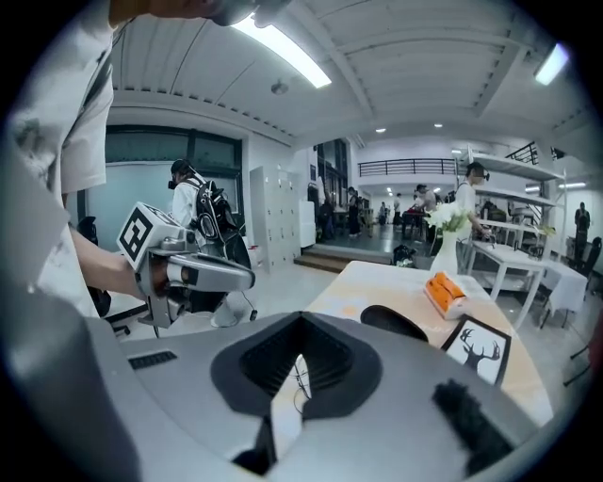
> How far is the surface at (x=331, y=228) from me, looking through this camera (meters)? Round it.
I'd say 3.74 m.
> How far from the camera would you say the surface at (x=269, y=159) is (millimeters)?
Roughly 2598 mm from the viewpoint.
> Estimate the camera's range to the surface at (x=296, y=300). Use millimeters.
Maybe 1690 mm.
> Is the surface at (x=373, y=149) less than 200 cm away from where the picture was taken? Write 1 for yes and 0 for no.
0
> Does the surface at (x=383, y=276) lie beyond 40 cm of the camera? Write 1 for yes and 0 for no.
1
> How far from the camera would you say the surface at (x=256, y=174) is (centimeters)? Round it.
Its depth is about 218 cm.
